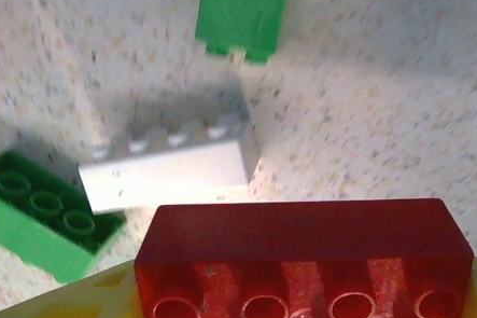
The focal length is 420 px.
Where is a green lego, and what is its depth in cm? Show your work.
Pixel: (26, 211)
Edge pixels: (11, 250), (52, 176)
Apparent size = √((52 - 11)² + (250 - 176)²) = 85 px
True size ≈ 3.6 cm
Depth = focal length × true size / apparent size = 420 × 3.6 / 85 = 17.8 cm
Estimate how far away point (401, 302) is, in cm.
8.1
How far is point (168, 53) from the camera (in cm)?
17.8
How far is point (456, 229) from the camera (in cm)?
8.4
